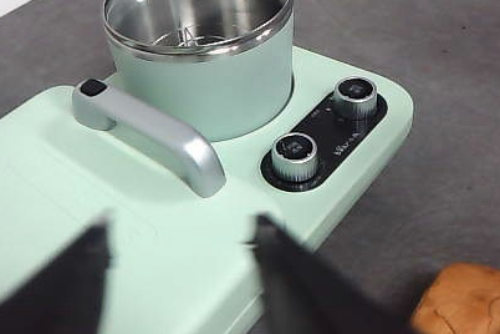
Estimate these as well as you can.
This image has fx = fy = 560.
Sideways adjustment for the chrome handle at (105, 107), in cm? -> 5.7 cm left
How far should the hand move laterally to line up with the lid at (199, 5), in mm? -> 13 mm right
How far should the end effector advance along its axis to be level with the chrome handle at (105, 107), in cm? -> 27.1 cm
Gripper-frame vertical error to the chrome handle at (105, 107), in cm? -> 7.8 cm down
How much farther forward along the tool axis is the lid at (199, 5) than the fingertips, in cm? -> 36.5 cm
